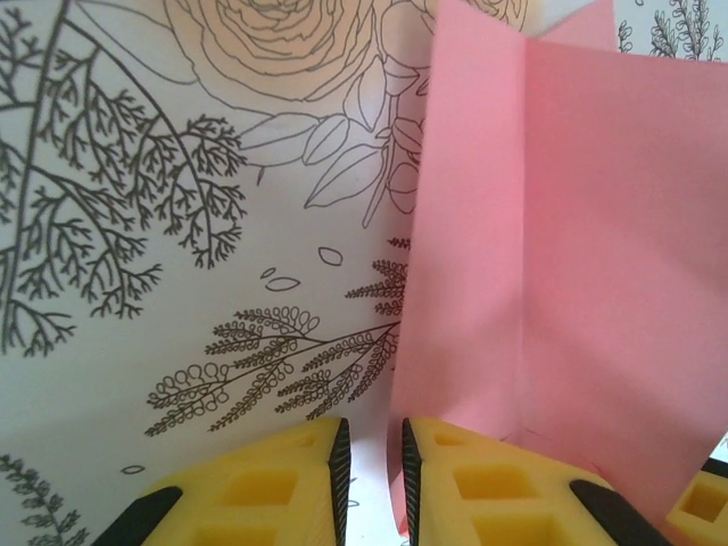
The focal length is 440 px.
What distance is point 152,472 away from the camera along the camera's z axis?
2.97 inches

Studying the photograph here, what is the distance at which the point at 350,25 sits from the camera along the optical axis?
0.074 metres

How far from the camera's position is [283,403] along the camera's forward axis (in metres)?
0.085

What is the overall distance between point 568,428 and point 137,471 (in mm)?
96

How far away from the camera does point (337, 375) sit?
0.296ft

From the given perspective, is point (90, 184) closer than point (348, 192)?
Yes

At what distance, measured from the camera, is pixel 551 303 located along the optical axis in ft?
0.333

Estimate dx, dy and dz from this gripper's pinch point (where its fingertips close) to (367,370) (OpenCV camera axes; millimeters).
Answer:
(-2, -14, 1)

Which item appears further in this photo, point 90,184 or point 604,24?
point 604,24

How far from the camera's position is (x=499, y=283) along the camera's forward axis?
101 mm

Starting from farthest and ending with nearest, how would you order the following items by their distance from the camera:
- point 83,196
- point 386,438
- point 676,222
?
point 386,438
point 676,222
point 83,196

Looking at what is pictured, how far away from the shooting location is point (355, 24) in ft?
0.245

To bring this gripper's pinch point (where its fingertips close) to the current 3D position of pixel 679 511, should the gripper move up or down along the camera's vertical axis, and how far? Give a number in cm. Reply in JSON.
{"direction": "down", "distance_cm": 2.4}

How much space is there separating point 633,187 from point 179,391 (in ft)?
0.295

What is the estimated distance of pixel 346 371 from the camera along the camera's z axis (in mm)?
91

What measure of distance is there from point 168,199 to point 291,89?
2.6cm

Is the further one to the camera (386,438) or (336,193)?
(386,438)

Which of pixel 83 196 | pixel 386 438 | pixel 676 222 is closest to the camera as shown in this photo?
pixel 83 196

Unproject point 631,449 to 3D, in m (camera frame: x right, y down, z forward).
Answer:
(0.060, 0.040, 0.100)

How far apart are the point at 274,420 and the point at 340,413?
1.5 centimetres

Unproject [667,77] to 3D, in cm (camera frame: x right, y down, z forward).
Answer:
(5.1, -3.3, 7.5)

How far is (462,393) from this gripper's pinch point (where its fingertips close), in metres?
0.023

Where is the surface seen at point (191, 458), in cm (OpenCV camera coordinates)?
(-3.1, 3.3, 7.8)

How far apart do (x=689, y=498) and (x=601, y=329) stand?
58 millimetres

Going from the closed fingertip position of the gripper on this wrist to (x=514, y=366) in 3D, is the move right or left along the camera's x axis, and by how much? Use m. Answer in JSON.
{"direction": "right", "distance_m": 0.035}

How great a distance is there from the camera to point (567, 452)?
0.112 metres
